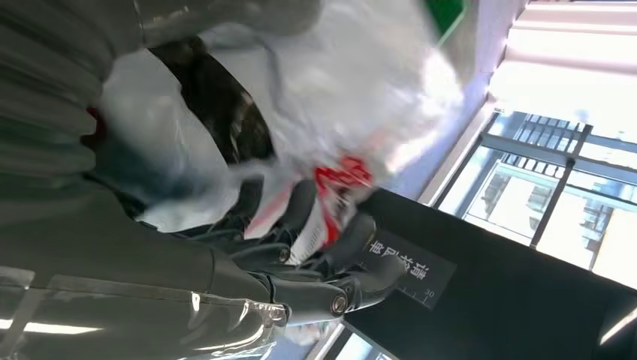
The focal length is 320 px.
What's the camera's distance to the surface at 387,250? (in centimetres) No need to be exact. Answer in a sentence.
The depth is 31 centimetres.
